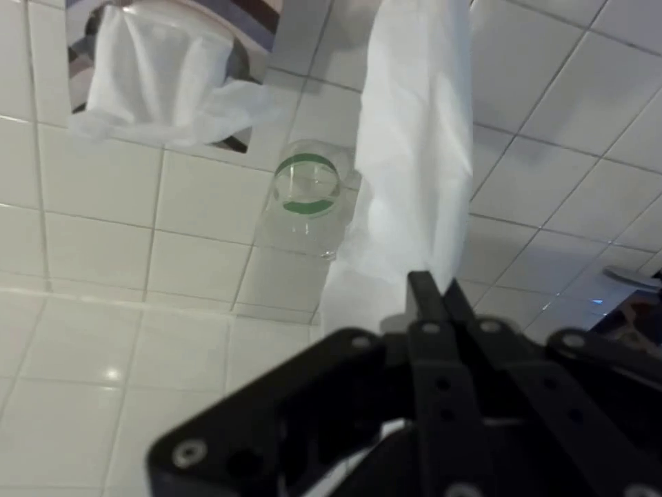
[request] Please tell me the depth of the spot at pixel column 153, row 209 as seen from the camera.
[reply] About 0.539 m.
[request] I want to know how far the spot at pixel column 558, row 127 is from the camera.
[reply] About 0.502 m.
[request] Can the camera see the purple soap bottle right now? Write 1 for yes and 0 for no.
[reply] 0
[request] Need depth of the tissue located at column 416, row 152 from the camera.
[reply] About 0.172 m.
